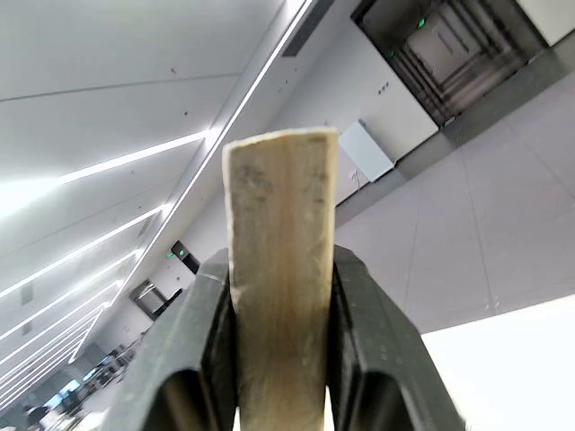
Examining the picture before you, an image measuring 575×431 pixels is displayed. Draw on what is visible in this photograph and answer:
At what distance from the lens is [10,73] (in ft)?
4.217

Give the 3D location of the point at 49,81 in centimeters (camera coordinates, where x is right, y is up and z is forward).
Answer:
(-127.1, 81.1, 145.4)

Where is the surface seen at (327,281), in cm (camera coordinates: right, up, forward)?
(1.0, -1.2, 6.6)

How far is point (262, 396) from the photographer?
70mm

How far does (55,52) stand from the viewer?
1367mm

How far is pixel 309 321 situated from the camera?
6.6cm

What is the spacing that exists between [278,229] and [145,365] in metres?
0.040

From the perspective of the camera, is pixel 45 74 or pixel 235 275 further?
pixel 45 74

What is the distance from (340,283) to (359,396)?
0.079 ft

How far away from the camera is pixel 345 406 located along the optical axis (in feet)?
0.191

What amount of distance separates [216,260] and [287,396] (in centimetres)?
3.9

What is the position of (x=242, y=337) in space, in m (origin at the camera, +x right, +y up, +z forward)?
(-0.011, -0.026, 0.067)

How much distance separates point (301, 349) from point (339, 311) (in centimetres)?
1.4

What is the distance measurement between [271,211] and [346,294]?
26 millimetres

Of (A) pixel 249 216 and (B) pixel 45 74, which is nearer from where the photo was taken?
(A) pixel 249 216

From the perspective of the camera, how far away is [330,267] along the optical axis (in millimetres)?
66

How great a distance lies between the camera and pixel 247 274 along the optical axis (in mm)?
64

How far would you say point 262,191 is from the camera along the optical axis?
0.062m

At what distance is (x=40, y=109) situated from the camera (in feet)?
5.062

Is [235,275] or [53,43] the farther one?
[53,43]

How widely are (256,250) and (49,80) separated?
204.4 centimetres
